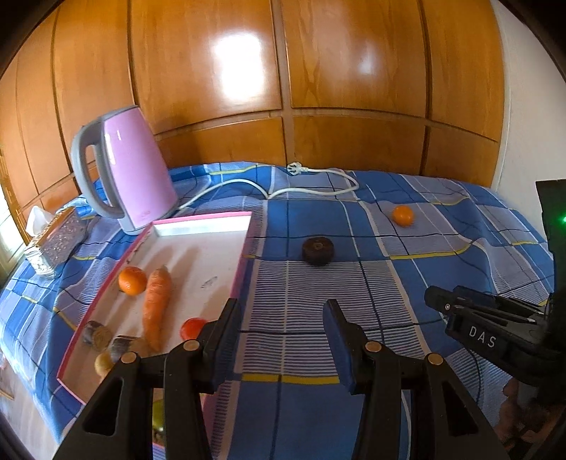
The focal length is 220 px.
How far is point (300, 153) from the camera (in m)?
0.496
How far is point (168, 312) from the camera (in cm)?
21.1
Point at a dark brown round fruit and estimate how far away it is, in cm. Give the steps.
Location: (317, 249)
Edges: (302, 251), (334, 251)
Span in pixels = 334 - 302 = 32 px
Physical span ≈ 3.9 cm
Distance from the camera = focal length × physical span / span in pixels = 220 × 3.9 / 32 = 26.8 cm
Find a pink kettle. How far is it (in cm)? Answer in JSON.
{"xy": [132, 170], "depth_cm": 29.5}
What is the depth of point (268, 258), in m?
0.280
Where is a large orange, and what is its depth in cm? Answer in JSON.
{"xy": [132, 280], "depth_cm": 21.8}
